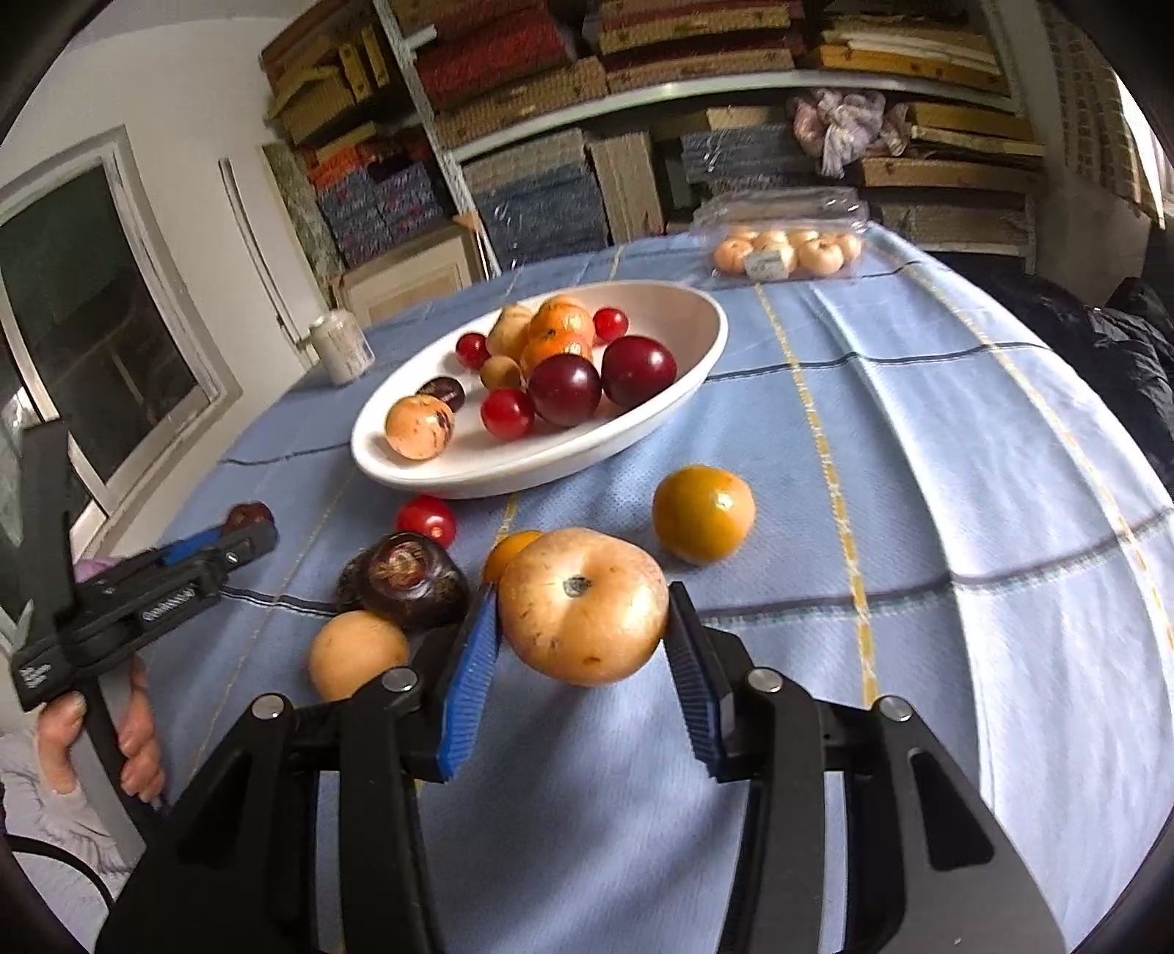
<question>Could you work out how the orange fruit seen at 703,508 must move to reach the red tomato seen at 430,518, in terms of the camera's left/right, up/down and forward/back? Measure in millimeters. Count left and down and forward as positive.</question>
<answer>(+115, +8, +54)</answer>
<question>Compared with the orange fruit seen at 703,508, is the pale yellow-orange round fruit seen at 356,647 on the right or the left in the picture?</question>
<answer>left</answer>
<question>Fingers open to 72mm. Is the orange fruit seen at 703,508 narrow enough for them?</question>
<answer>yep</answer>
